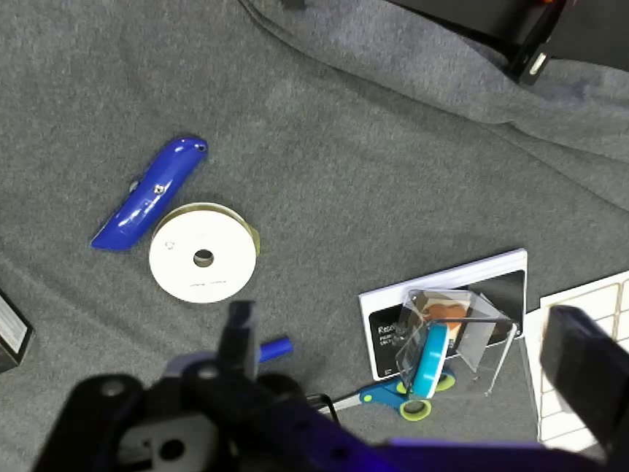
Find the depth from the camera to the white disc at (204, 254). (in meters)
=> Close to 0.523 m.
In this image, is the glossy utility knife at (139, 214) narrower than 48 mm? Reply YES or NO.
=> YES
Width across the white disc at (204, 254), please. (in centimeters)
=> It's about 10.0 cm across.
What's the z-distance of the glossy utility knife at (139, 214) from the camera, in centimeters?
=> 49.1 cm, roughly.
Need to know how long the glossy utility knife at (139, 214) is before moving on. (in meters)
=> 0.136 m, roughly.
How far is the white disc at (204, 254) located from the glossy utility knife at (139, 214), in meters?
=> ~0.072 m
